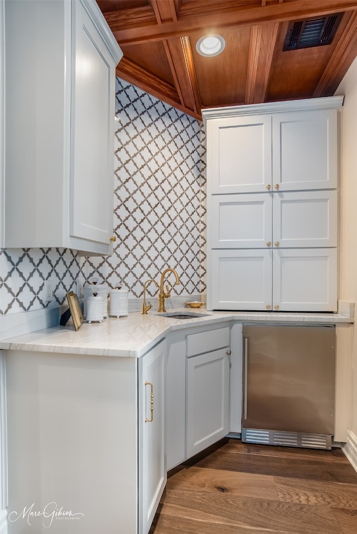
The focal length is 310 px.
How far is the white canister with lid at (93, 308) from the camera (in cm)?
184.8
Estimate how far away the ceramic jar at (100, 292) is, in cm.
199.1
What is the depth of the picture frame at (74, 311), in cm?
162.2
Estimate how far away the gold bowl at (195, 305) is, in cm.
264.2
